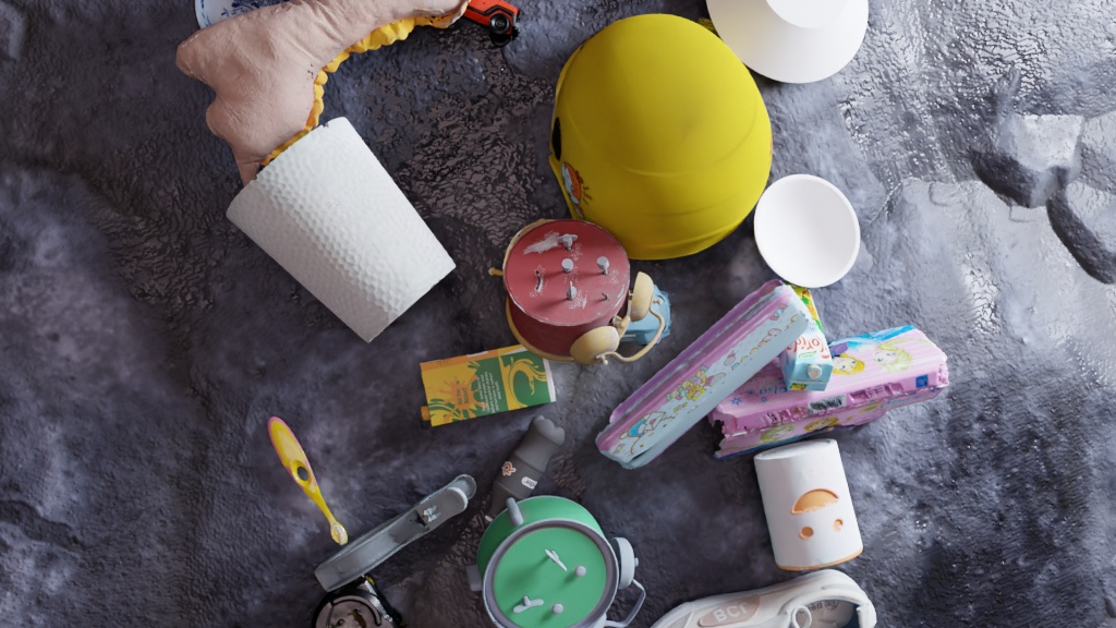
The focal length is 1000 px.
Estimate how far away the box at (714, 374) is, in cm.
88.6
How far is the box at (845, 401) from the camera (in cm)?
95.9
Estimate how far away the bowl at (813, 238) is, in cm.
96.8
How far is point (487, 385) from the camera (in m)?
0.911
